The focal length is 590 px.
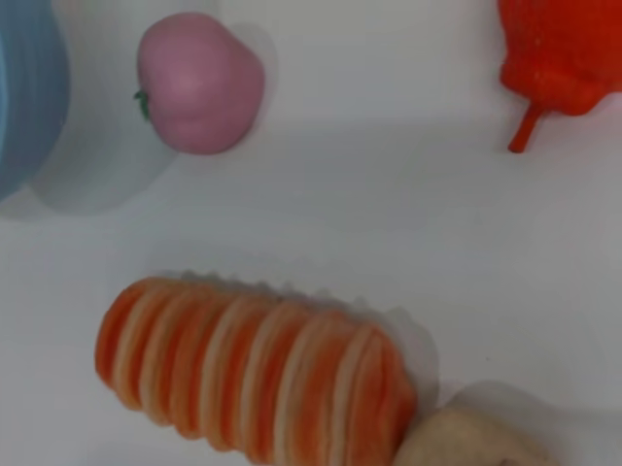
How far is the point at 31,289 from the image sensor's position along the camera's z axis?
344 millimetres

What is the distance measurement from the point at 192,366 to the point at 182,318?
2.3 cm

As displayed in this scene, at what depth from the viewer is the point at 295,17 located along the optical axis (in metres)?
0.298

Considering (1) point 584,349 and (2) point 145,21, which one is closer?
(1) point 584,349

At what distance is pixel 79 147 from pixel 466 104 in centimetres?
22.3

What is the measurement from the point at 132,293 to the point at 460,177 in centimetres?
16.0

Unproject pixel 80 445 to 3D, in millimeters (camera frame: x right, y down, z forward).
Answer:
(-125, 111, 313)

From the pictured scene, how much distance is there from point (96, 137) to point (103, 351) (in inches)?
5.35

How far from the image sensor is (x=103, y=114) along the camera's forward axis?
34.4 cm

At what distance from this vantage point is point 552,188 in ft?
0.808

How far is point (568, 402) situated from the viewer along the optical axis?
0.234 m

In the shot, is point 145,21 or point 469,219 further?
point 145,21

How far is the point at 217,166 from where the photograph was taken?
1.009 ft

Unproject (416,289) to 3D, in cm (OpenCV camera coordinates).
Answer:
(4.3, 2.4, 25.8)

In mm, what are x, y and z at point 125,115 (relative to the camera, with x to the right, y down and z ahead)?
(-109, -68, 337)

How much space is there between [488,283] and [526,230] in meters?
0.027

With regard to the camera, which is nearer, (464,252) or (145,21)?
(464,252)

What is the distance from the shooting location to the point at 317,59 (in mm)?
292

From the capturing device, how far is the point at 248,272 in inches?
11.43

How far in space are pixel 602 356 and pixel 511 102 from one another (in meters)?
0.111

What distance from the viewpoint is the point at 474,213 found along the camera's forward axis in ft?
0.836
